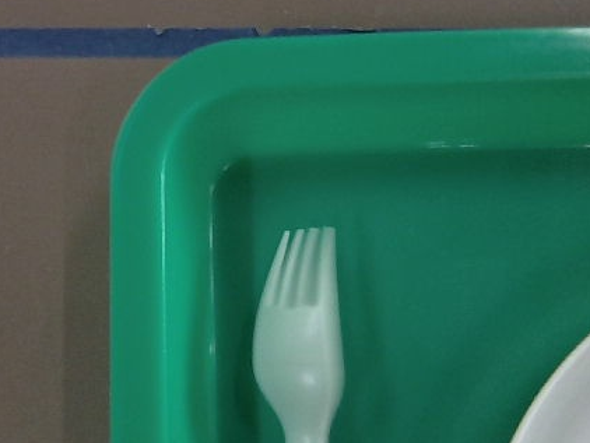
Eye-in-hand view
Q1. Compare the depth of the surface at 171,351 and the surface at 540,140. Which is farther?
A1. the surface at 540,140

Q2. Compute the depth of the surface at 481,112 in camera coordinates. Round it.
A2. 7 inches

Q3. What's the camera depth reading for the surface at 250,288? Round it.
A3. 8 inches

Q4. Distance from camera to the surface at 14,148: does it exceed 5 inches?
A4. yes

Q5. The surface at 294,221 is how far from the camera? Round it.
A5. 8 inches

